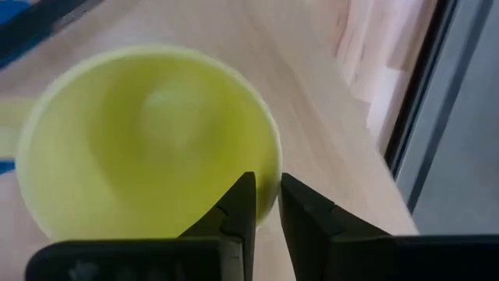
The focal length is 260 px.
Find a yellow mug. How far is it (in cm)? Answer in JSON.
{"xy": [148, 140], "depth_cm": 13.7}
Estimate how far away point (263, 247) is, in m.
0.223
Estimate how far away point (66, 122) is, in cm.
9.1
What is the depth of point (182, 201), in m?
0.134
